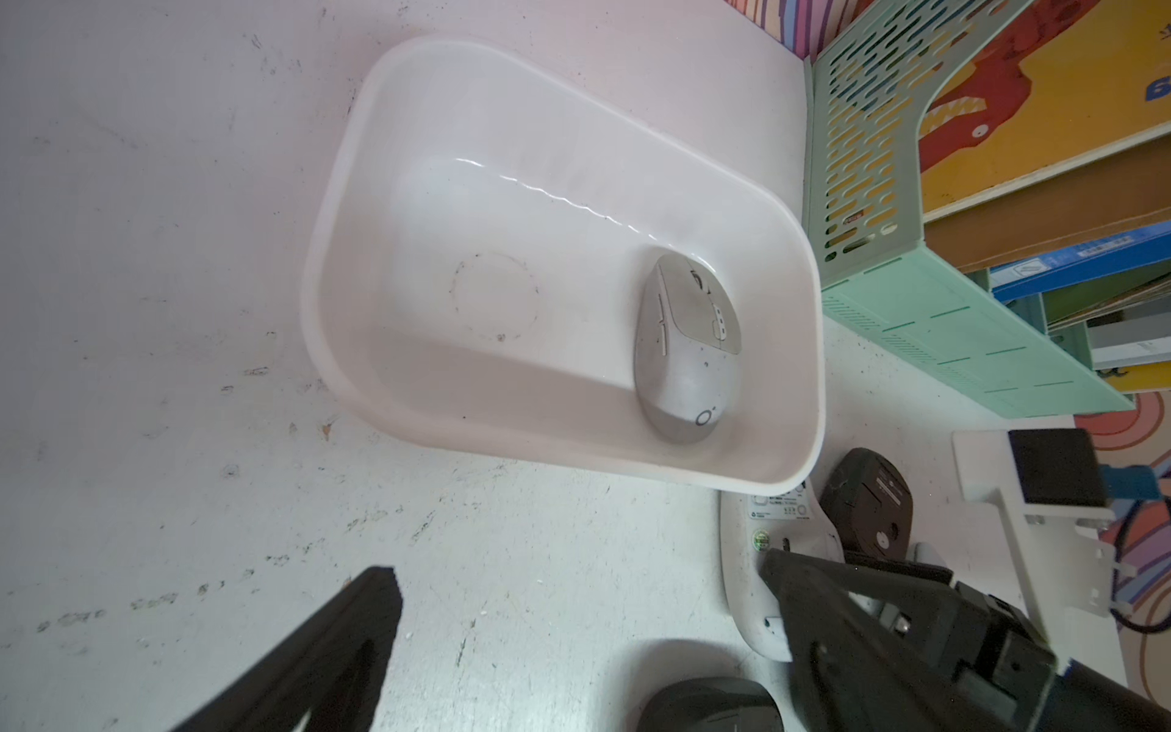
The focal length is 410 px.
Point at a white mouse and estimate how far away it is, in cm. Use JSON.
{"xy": [689, 326], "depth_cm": 22.8}
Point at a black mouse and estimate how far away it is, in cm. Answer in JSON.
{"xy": [701, 705], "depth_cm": 19.7}
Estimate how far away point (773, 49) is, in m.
0.395
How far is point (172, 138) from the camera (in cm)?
17.5
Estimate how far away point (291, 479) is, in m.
0.169
